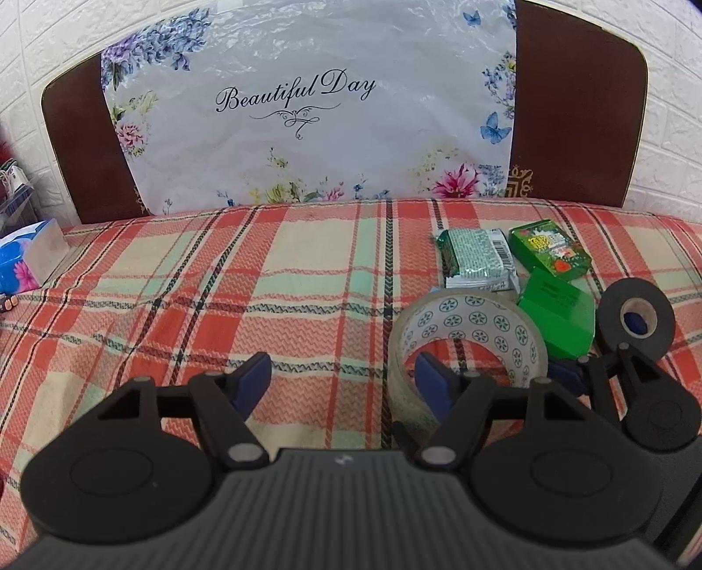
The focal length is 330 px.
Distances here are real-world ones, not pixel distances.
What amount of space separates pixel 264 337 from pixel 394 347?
0.324 feet

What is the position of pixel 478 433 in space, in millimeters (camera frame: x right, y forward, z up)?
(32, 66, -35)

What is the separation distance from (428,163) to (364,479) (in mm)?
324

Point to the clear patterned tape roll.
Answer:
[470,333]

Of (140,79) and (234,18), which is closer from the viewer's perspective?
(234,18)

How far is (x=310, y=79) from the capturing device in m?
0.269

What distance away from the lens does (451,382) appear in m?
0.098

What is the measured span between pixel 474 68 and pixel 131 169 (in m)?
0.408

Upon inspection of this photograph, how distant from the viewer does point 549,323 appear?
0.168m

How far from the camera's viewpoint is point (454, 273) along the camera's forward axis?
223 mm

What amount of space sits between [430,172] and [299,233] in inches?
6.10

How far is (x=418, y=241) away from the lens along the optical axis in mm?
272

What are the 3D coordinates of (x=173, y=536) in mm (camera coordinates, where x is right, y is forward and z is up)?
(-27, 36, -41)

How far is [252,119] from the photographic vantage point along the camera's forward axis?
0.297 m

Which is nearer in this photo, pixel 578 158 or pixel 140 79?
pixel 140 79

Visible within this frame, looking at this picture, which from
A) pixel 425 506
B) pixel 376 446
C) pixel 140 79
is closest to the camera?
pixel 425 506

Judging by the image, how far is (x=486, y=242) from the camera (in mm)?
234

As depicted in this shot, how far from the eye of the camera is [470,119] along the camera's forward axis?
0.283 m
